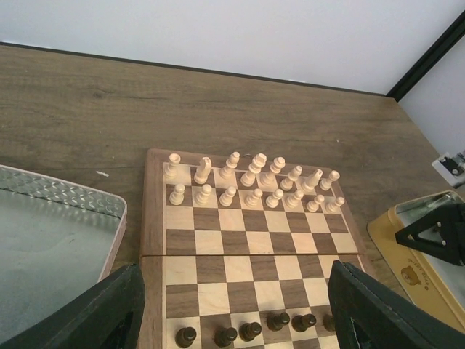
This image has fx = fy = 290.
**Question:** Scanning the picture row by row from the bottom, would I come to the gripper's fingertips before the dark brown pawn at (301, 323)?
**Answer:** No

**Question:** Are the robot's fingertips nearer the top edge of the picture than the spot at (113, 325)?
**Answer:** Yes

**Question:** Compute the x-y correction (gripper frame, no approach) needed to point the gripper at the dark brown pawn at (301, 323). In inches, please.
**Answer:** Right: 2.6 in, down: 7.2 in

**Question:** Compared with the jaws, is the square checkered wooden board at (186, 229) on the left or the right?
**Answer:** Left

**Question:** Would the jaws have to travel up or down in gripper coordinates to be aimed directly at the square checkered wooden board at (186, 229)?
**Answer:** Down

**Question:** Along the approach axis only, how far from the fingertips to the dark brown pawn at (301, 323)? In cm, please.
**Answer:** ~12.5 cm

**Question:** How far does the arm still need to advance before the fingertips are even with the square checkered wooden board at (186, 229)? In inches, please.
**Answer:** ~7.4 in

